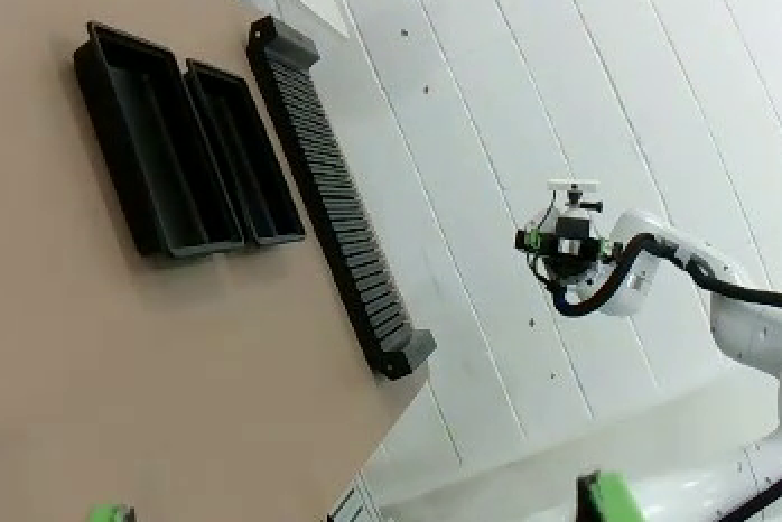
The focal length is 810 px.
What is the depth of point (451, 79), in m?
2.158
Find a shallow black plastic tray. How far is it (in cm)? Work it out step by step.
Position in the image: (222, 99)
Edges: (210, 65), (279, 242)
Span in the image = √((279 − 210)² + (242 − 65)²) = 190 px
Actual span ≈ 18.9 cm
Distance = focal length × actual span ÷ span in the image = 810 × 18.9 ÷ 190 = 80.6 cm
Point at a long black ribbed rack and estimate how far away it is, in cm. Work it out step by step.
Position in the image: (283, 54)
Edges: (265, 18), (409, 373)
Span in the image = √((409 − 265)² + (373 − 18)²) = 383 px
Actual span ≈ 47.7 cm
Distance = focal length × actual span ÷ span in the image = 810 × 47.7 ÷ 383 = 100.9 cm
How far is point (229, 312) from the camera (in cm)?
67.1
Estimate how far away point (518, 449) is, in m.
2.128
